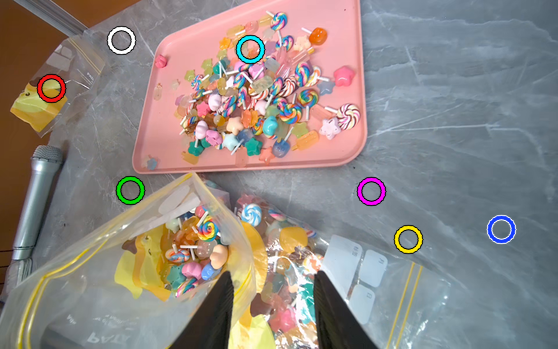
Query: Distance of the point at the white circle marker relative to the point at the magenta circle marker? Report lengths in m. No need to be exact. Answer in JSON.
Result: {"result_m": 0.66}
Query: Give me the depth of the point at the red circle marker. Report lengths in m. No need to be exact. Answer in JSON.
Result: {"result_m": 0.43}
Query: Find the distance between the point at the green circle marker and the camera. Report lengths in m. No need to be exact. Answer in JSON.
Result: {"result_m": 0.36}
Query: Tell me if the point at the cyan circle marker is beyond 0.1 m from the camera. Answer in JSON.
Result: {"result": true}
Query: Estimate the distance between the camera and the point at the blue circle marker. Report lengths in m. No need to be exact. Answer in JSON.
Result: {"result_m": 0.16}
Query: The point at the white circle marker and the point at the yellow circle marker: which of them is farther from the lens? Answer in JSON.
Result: {"result": "point at the white circle marker"}
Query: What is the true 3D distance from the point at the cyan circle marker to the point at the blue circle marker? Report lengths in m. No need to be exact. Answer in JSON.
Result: {"result_m": 0.35}
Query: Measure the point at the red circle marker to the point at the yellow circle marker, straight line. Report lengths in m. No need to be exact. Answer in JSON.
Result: {"result_m": 0.70}
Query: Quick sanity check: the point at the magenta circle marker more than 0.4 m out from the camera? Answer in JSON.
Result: {"result": false}
